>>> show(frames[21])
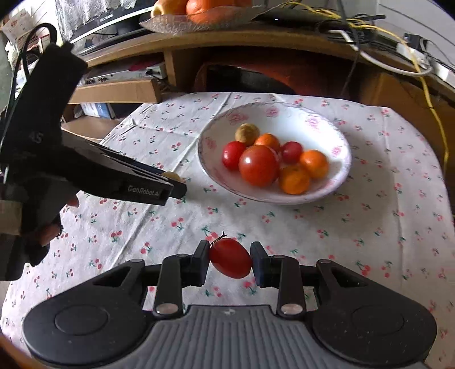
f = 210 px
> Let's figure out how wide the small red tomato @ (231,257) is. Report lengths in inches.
1.2
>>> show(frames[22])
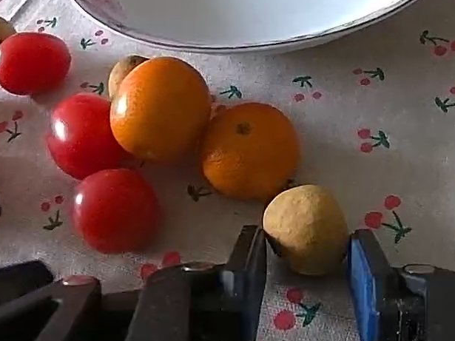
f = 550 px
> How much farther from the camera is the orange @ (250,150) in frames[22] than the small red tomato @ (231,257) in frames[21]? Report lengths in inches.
1.7
